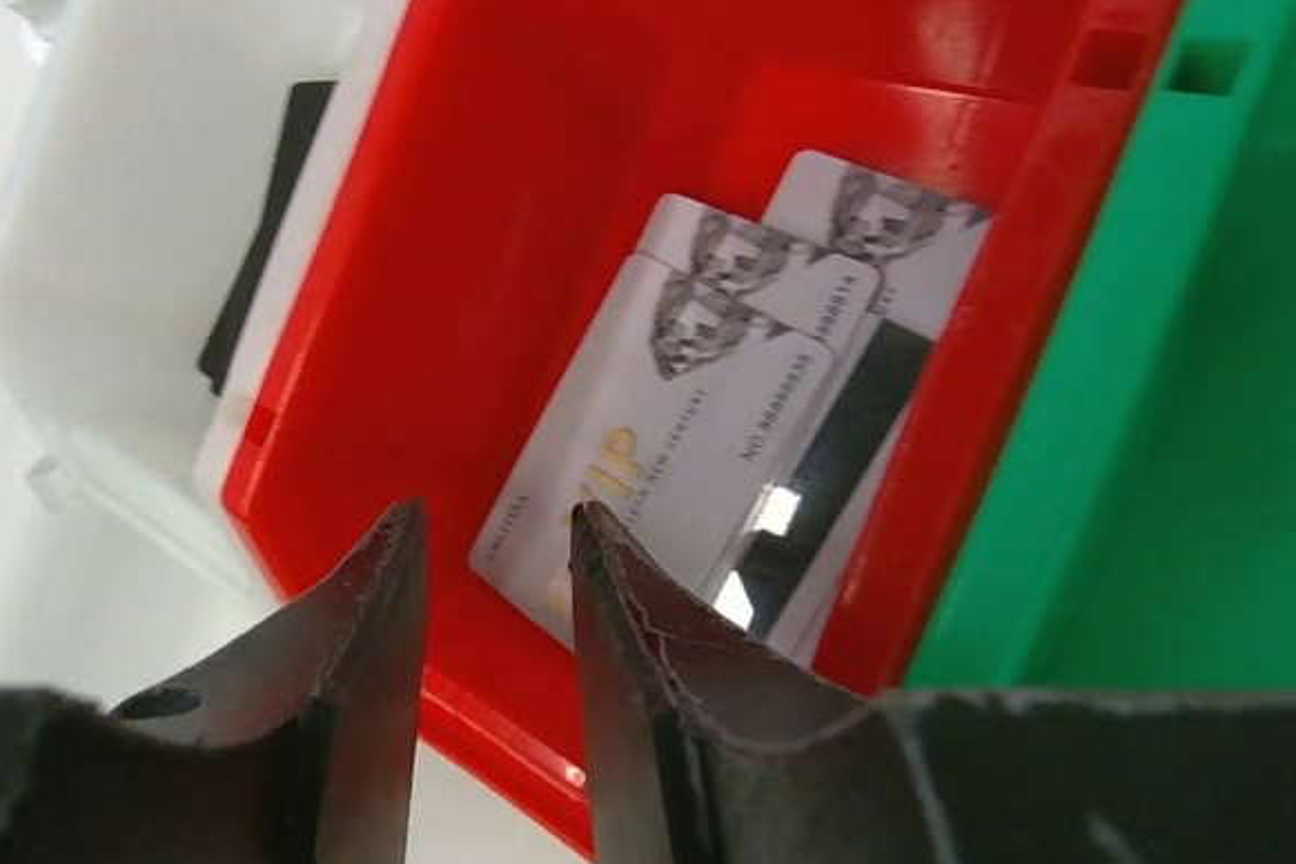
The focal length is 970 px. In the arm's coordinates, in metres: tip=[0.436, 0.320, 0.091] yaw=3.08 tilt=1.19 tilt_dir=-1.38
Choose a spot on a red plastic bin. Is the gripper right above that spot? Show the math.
Red plastic bin: at (673, 27)
Spot straight below the gripper: (680, 553)
Error right in the picture ≈ 0.014 m
Error up in the picture ≈ 0.109 m
Picture right, in the arm's axes = (cos(yaw), sin(yaw)) = (cos(3.08), sin(3.08)) = (-0.998, 0.062)
Picture up, in the arm's axes = (-sin(yaw), cos(yaw)) = (-0.062, -0.998)
Move = error right · picture right + error up · picture up = 0.014 · (-0.998, 0.062) + 0.109 · (-0.062, -0.998) = (-0.021, -0.108) m
Goal = tip + move = (0.436, 0.320) + (-0.021, -0.108) = (0.415, 0.212) m
Distance to move = √((-0.021)² + (-0.108)²) = 0.110 m
Lined up (within 0.02 m)? 0.110 ≥ 0.02, so no
